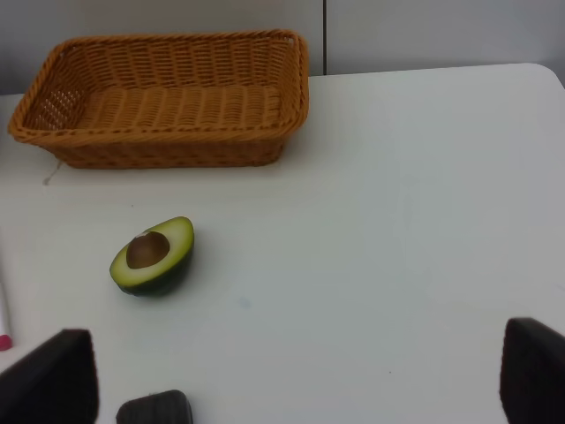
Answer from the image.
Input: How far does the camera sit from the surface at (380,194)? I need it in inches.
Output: The camera is 20.7 in from the surface at (380,194).
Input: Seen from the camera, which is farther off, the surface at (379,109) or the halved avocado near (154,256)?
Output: The surface at (379,109) is the farther one.
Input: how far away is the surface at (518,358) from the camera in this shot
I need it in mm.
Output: It's 111 mm away.
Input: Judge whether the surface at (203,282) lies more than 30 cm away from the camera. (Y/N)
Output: Y.
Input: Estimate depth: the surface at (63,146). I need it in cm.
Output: The camera is 50.3 cm from the surface at (63,146).
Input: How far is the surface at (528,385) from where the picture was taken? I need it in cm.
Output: Depth: 10.7 cm.
